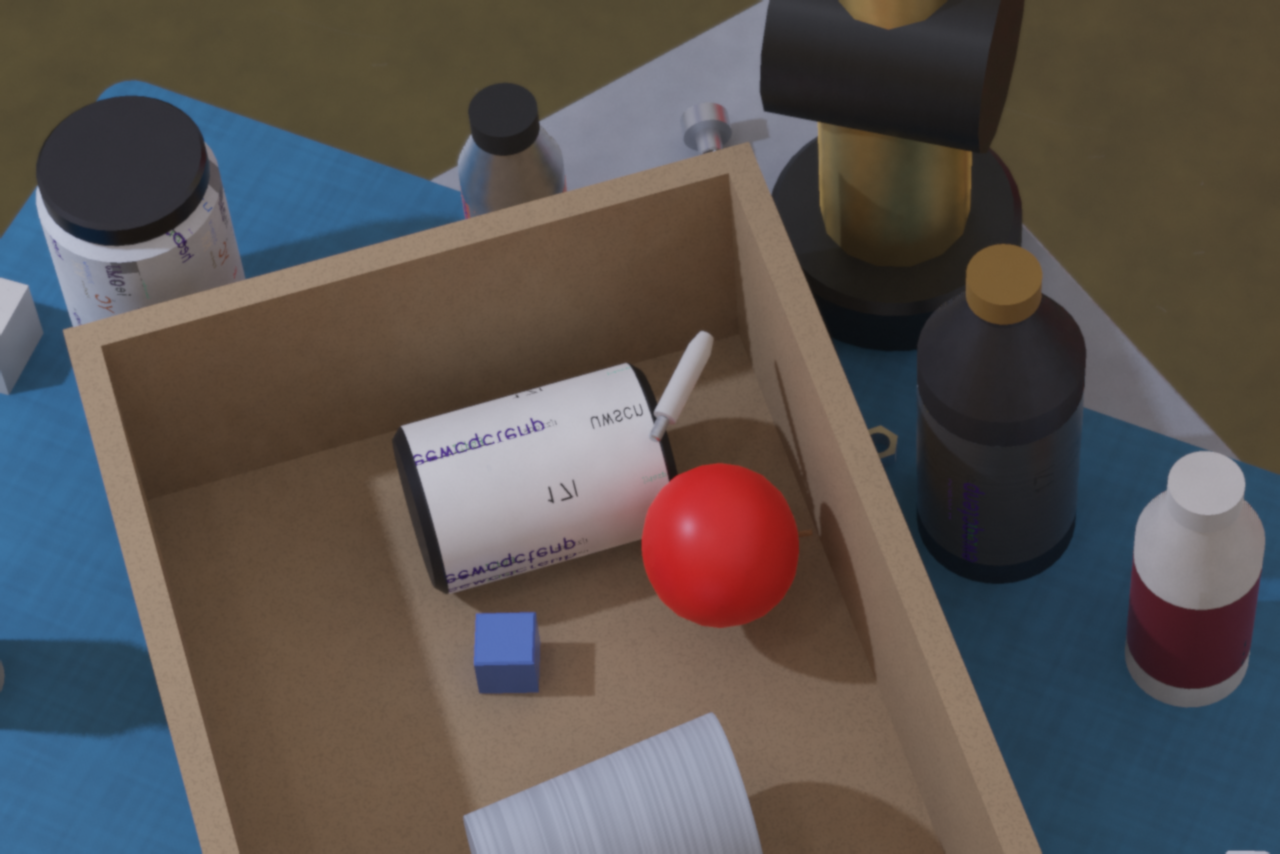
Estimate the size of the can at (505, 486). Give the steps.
Real size ≈ 11.2 cm
Edges: (409, 514), (668, 440)
Size in the image = √((668 - 409)² + (514 - 440)²) = 269 px
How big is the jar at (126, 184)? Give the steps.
Real size ≈ 9.1 cm
Edges: (103, 99), (159, 302)
Size in the image = √((159 - 103)² + (302 - 99)²) = 211 px
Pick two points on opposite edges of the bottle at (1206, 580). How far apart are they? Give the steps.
Real size ≈ 5.1 cm
Edges: (1132, 571), (1258, 587)
Size in the image = √((1258 - 1132)² + (587 - 571)²) = 127 px
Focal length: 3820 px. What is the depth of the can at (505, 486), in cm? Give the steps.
Distance = focal length · real size / size in the image = 3820 · 11.2 / 269 = 159.0 cm
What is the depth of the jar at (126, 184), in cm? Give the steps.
Distance = focal length · real size / size in the image = 3820 · 9.1 / 211 = 164.7 cm
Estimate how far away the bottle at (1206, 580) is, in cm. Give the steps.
Distance = focal length · real size / size in the image = 3820 · 5.1 / 127 = 153.4 cm
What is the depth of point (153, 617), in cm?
150.7
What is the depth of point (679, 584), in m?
1.563
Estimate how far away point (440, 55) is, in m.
2.880
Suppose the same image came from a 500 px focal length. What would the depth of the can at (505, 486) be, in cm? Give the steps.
Distance = focal length · real size / size in the image = 500 · 11.2 / 269 = 20.8 cm
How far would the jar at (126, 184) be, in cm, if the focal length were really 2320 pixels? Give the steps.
Distance = focal length · real size / size in the image = 2320 · 9.1 / 211 = 100.1 cm
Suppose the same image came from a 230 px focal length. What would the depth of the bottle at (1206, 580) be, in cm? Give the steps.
Distance = focal length · real size / size in the image = 230 · 5.1 / 127 = 9.2 cm
